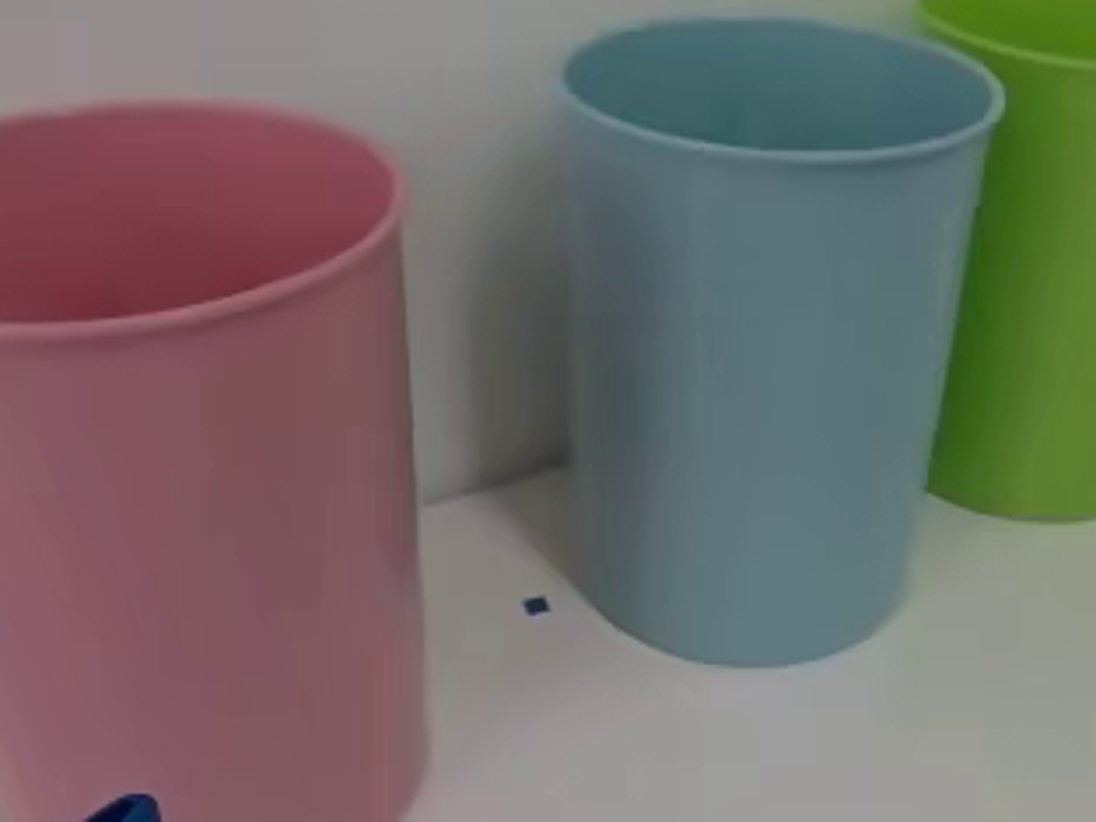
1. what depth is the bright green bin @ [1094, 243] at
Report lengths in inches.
22.8 inches
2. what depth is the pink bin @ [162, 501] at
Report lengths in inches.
14.3 inches
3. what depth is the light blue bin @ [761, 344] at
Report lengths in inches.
19.1 inches
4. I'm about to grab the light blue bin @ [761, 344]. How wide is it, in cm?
14.7 centimetres
